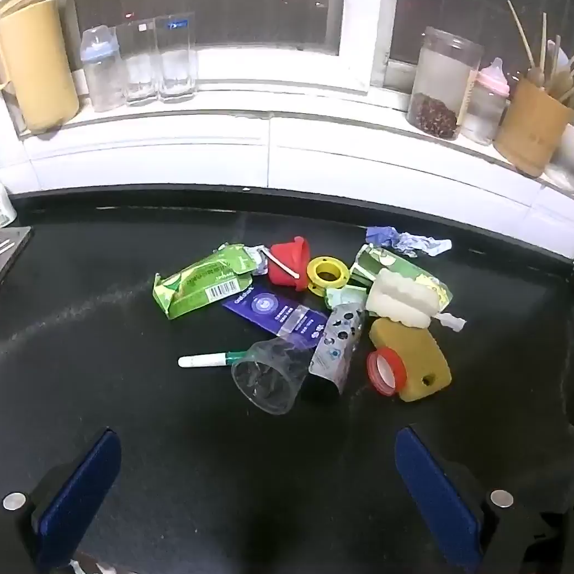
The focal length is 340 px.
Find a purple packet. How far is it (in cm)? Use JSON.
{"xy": [281, 314], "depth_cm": 39.2}
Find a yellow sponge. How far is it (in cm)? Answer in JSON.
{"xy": [413, 361], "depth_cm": 34.4}
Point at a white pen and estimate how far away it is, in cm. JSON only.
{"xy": [207, 360], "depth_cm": 36.8}
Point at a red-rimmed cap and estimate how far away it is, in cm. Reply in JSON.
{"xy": [386, 370], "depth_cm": 33.9}
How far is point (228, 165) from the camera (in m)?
0.467
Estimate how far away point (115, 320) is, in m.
0.408
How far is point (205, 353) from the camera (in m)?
0.382
